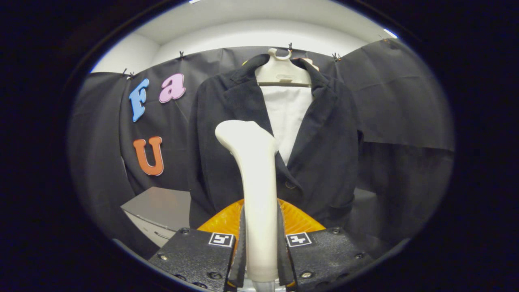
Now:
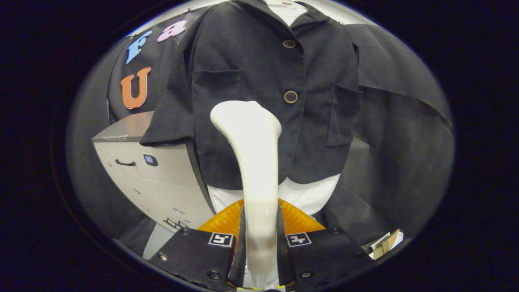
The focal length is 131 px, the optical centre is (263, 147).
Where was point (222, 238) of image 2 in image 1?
on the gripper
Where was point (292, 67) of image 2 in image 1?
hidden
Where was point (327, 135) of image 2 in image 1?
hidden
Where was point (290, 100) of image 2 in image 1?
hidden
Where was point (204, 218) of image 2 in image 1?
hidden
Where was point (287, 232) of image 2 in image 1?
on the gripper
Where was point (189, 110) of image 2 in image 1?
hidden
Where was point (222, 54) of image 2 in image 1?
hidden
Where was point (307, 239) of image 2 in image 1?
on the gripper
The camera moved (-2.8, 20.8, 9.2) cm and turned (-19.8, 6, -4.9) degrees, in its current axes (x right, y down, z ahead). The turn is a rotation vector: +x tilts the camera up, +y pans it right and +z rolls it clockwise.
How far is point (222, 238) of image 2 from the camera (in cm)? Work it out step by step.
In image 1: it moves with the camera, so can't triangulate
Depth by eye ≈ 5.8 cm
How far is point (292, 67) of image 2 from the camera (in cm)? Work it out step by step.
In image 1: hidden, so can't triangulate
Depth by eye ≈ 17.9 cm
